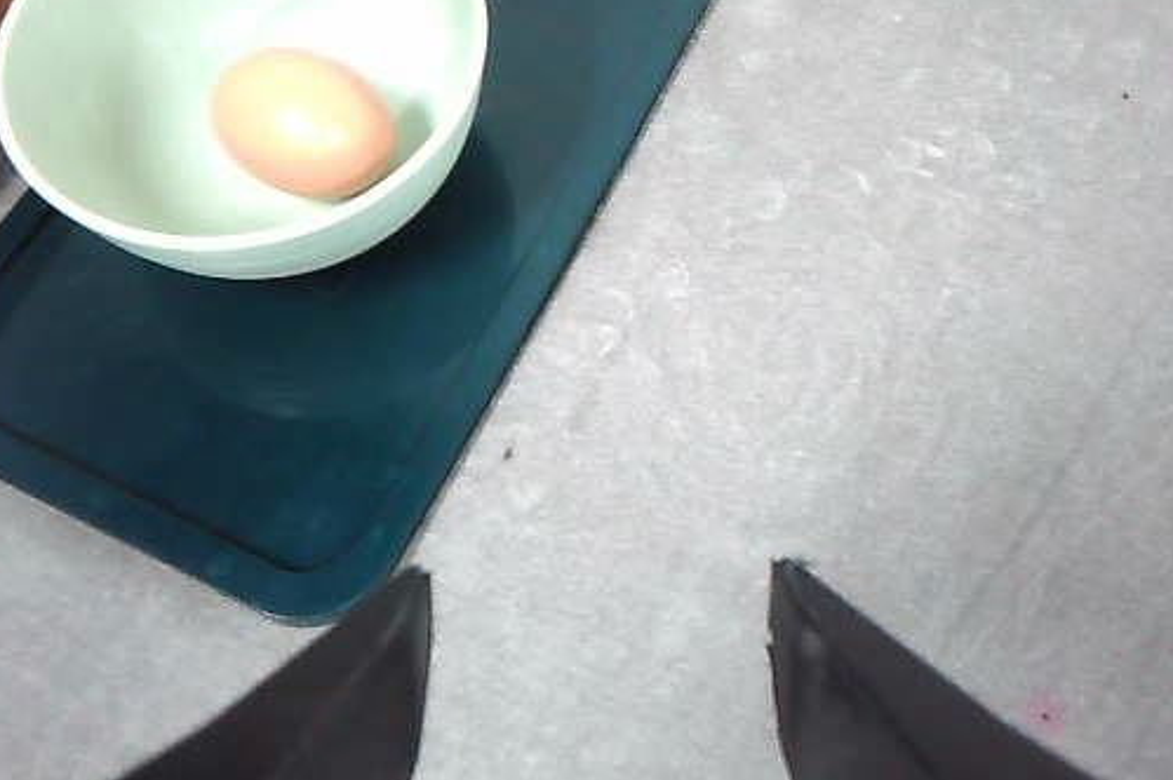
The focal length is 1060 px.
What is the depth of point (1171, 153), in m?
0.35
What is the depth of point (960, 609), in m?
0.29
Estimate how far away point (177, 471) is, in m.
0.30
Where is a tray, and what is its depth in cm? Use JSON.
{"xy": [259, 431], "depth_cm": 30.7}
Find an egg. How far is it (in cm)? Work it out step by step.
Position in the image: (297, 113)
Edge pixels: (212, 92), (390, 151)
Apparent span = √((390 − 212)² + (151 − 92)²) = 188 px
Physical span ≈ 5.5 cm
Distance = focal length × physical span / apparent span = 1060 × 5.5 / 188 = 31.0 cm
